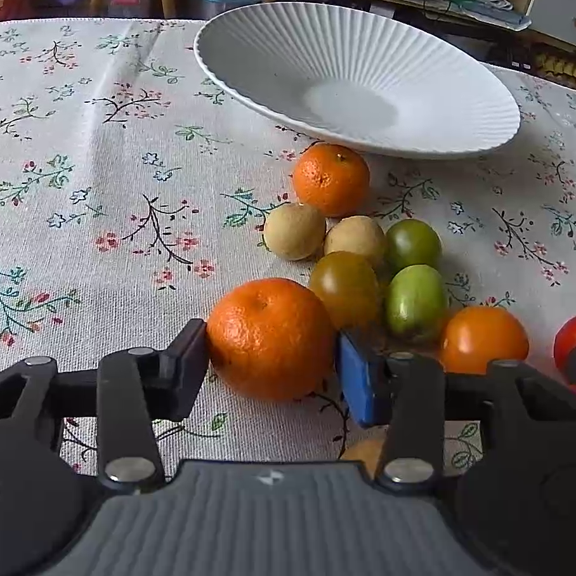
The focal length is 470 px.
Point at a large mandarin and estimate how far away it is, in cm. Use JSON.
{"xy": [271, 339], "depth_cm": 13.9}
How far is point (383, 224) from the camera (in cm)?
23.6
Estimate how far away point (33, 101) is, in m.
0.27
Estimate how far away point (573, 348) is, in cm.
16.3
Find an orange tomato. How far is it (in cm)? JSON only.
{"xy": [485, 339], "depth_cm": 16.1}
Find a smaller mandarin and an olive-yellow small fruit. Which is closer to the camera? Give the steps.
Smaller mandarin: pixel (331, 178), depth ~ 21.9 cm
Olive-yellow small fruit: pixel (344, 288), depth ~ 17.5 cm
Comparison: 17.5 < 21.9
Closer: olive-yellow small fruit
